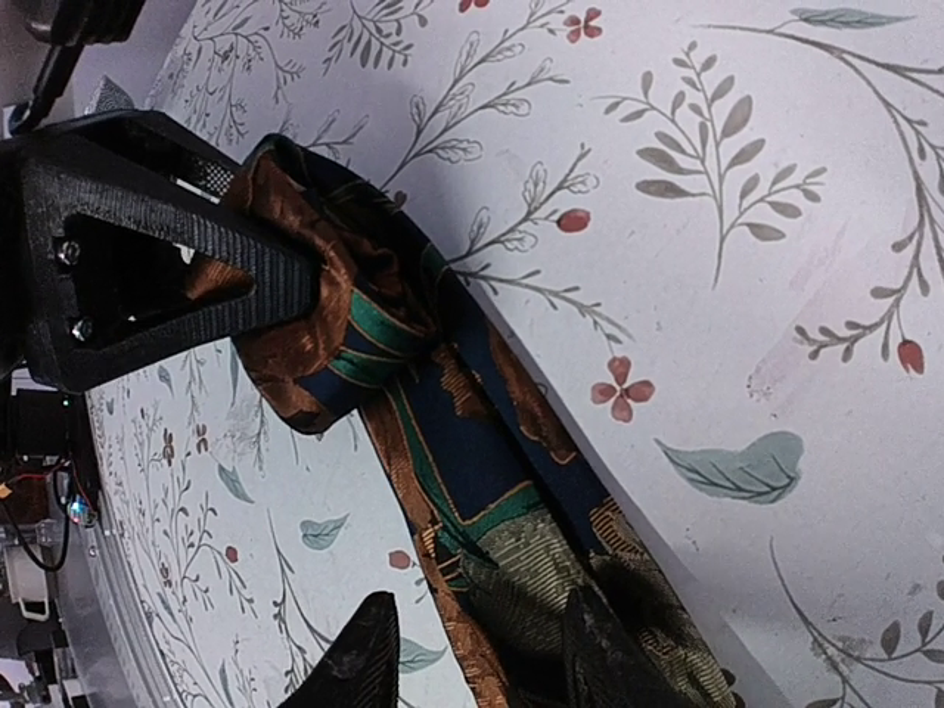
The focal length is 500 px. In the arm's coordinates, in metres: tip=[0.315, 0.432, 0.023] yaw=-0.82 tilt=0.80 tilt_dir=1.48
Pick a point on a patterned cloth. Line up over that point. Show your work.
Patterned cloth: at (516, 524)
Going straight down, the gripper lands at: (503, 595)
Error right in the image: about 0.004 m
Error up in the image: about 0.016 m
Image right, in the arm's axes = (cos(yaw), sin(yaw)) = (cos(-0.82), sin(-0.82)) = (0.682, -0.731)
Image up, in the arm's axes = (-sin(yaw), cos(yaw)) = (0.731, 0.682)
Move = error right * image right + error up * image up = 0.004 * (0.682, -0.731) + 0.016 * (0.731, 0.682) = (0.014, 0.008) m
Goal = tip + move = (0.315, 0.432) + (0.014, 0.008) = (0.329, 0.440) m
Distance to move = sqrt(0.014^2 + 0.008^2) = 0.016 m
Lined up to begin with (within 0.02 m)? 0.016 < 0.02, so yes
